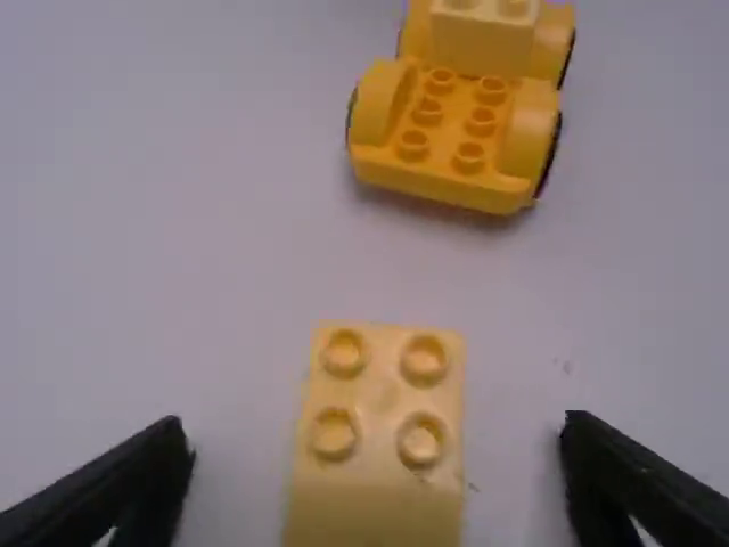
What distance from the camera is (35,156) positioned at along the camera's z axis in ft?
0.522

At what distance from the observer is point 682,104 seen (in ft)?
0.555

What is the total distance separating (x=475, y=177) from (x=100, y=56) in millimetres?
180

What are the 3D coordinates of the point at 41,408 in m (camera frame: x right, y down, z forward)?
(-0.082, 0.032, 0.108)

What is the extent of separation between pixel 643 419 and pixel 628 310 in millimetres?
30

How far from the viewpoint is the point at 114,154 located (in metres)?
0.159

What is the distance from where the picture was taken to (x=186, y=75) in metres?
0.185

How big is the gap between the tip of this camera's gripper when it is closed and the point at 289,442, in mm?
22

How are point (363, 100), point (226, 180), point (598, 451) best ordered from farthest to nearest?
point (226, 180) → point (363, 100) → point (598, 451)

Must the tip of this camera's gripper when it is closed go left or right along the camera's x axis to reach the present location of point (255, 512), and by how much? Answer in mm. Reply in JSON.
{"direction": "left", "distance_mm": 26}

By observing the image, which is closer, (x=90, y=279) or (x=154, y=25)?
(x=90, y=279)

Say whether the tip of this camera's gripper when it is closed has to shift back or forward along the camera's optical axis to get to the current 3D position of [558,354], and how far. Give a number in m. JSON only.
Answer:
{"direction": "forward", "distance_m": 0.019}

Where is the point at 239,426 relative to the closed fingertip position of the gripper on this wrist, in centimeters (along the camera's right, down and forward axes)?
(-3.2, 0.1, 1.0)

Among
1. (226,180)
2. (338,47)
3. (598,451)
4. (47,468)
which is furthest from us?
(338,47)

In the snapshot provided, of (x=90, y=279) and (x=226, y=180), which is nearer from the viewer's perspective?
(x=90, y=279)

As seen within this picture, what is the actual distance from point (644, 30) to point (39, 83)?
0.866ft

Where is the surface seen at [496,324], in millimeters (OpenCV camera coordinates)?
(32, 12, 119)

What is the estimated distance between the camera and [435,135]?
13.0 centimetres

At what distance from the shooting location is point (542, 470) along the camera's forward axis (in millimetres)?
98

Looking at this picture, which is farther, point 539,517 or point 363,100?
point 363,100

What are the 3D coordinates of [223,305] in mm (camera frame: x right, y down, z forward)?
(-42, 8, 123)

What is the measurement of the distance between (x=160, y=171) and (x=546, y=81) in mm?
128

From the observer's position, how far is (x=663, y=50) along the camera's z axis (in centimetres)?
18.9

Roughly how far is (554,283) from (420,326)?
4.1 centimetres

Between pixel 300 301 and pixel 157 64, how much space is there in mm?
140

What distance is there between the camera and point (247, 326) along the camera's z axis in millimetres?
119

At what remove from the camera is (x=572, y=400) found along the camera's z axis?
107 mm
